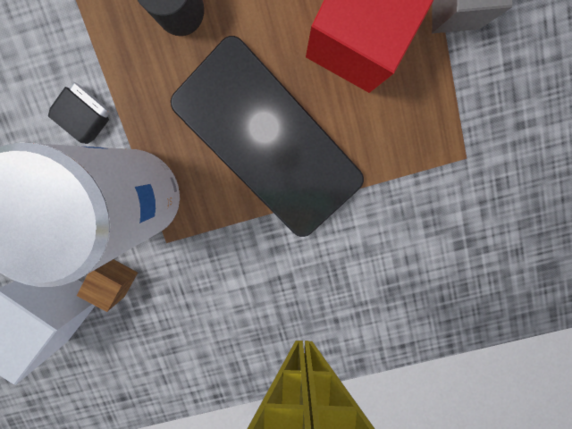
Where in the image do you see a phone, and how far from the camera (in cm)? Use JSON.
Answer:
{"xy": [266, 137], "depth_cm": 23.7}

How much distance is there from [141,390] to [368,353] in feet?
0.736

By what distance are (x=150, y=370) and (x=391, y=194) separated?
280 millimetres

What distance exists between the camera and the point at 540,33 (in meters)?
0.233

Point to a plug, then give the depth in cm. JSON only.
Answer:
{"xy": [79, 113], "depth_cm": 23.2}

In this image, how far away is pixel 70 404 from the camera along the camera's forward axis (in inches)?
11.62

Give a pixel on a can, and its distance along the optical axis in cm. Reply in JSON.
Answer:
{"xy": [78, 208], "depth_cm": 14.5}

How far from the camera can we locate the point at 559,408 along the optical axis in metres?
0.998

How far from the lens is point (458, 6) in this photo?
195mm

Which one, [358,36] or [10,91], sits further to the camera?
[10,91]

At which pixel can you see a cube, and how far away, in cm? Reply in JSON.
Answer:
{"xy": [364, 37], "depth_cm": 17.9}

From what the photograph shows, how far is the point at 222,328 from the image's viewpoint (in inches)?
11.02

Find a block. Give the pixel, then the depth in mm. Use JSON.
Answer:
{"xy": [107, 284], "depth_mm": 242}

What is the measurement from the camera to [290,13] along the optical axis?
22.8cm

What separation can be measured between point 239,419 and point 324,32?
1169 mm

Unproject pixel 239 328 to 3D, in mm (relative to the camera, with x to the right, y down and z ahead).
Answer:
(-44, 107, 280)

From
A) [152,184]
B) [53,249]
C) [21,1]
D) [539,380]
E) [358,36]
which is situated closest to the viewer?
[53,249]

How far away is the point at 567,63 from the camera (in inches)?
9.32

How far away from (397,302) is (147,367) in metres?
0.247

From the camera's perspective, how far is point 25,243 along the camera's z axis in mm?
148

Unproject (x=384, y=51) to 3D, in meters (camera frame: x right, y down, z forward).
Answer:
(0.060, -0.099, 0.180)
